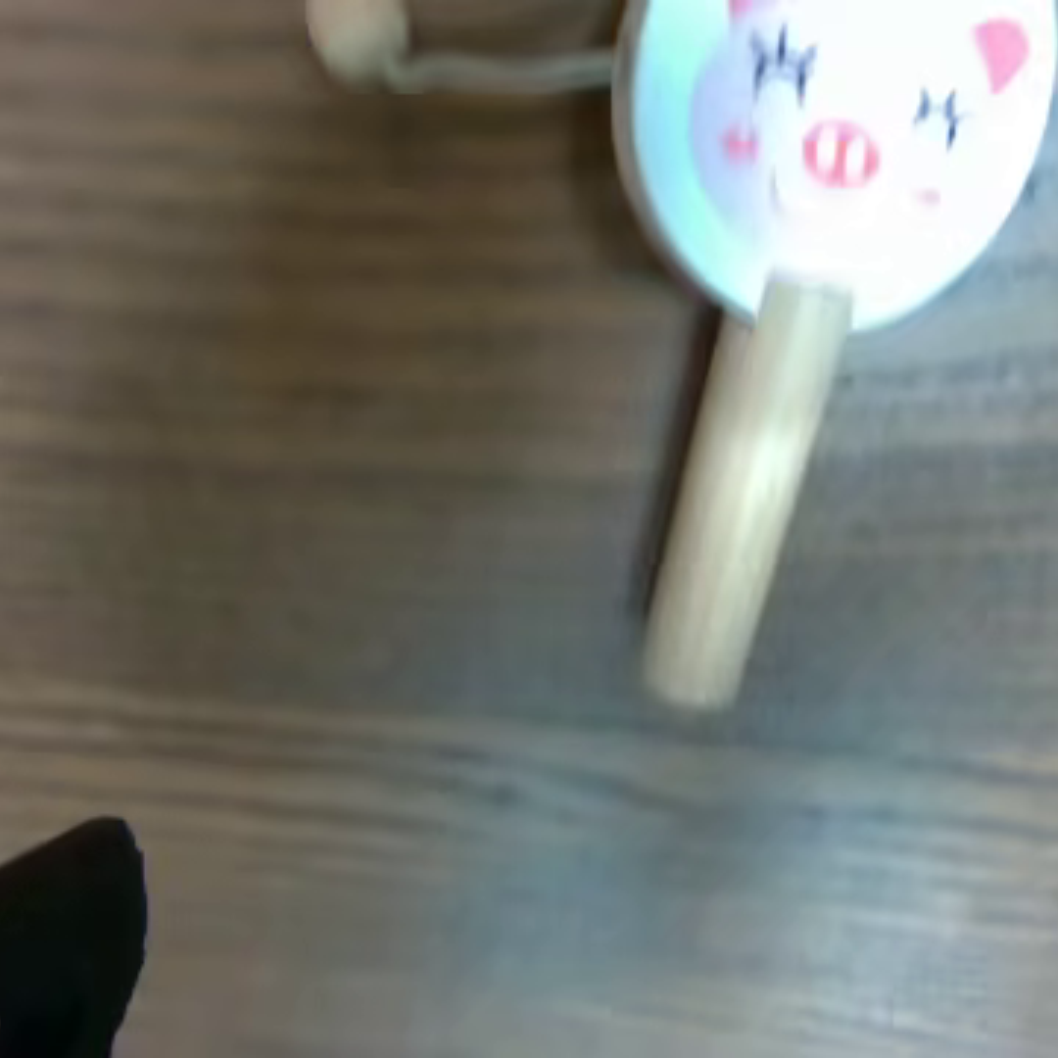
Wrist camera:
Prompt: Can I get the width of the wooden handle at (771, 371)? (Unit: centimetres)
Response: 1.4

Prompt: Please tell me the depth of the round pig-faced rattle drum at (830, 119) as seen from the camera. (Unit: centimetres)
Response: 10.8

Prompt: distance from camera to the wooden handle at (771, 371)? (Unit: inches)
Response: 4.6

